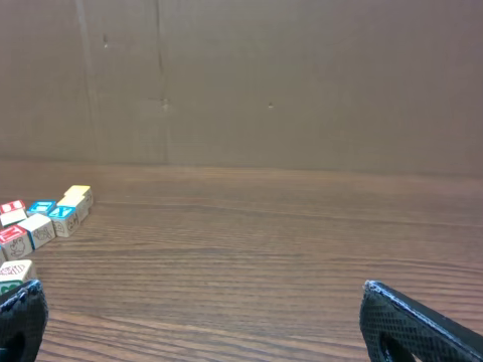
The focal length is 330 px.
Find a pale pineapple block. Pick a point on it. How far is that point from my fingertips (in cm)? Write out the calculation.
Where the fingertips would meet: at (200, 299), depth ≈ 9.5 cm
Pale pineapple block: at (37, 224), depth ≈ 41.6 cm
Ahead = object depth - fingertip depth = 41.6 - 9.5 = 32.1 cm
Right of the fingertips ≈ -20.9 cm
Down from the fingertips ≈ 2.3 cm
Straight-line distance = √(ahead² + right² + down²) = √(32.1² + (-20.9)² + 2.3²) = 38.4 cm
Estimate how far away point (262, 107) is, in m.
0.582
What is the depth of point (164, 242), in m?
0.426
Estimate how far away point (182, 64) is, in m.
0.573
